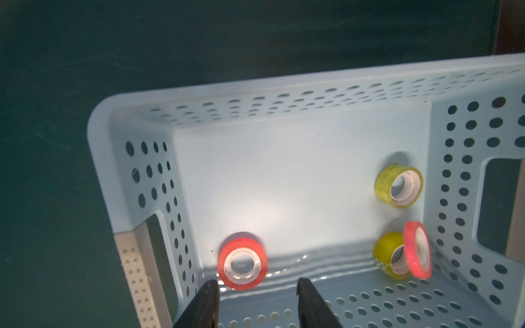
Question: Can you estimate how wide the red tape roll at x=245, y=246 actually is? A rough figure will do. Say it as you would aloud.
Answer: five centimetres

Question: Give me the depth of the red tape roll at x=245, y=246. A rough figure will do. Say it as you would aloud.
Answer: nineteen centimetres

